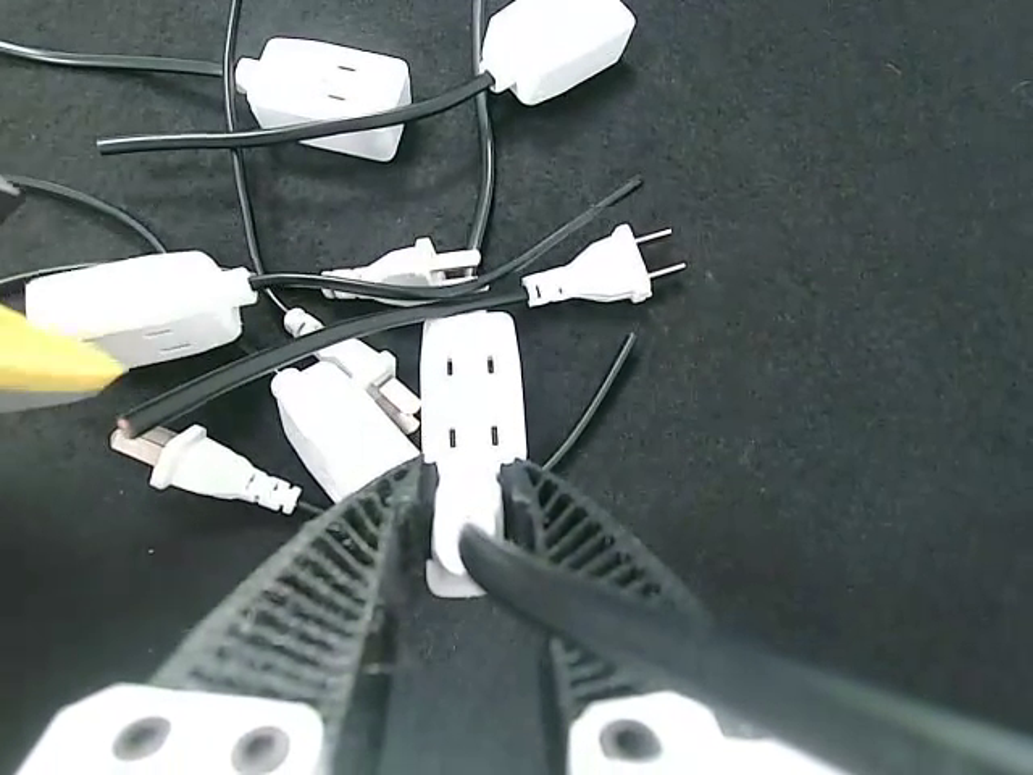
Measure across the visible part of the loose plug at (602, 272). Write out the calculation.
Physical size ~ 2.0 cm
Edges: (588, 245), (618, 300)
Size in pixels = sqrt((618 - 588)**2 + (300 - 245)**2) = 63 px
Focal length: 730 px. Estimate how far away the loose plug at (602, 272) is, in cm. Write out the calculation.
Depth = focal length * physical size / size in pixels = 730 * 2.0 / 63 = 23.2 cm
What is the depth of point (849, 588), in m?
0.215
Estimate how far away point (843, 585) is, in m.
0.215
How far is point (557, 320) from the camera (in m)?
0.237
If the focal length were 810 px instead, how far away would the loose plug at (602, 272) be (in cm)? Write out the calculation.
Depth = focal length * physical size / size in pixels = 810 * 2.0 / 63 = 25.7 cm
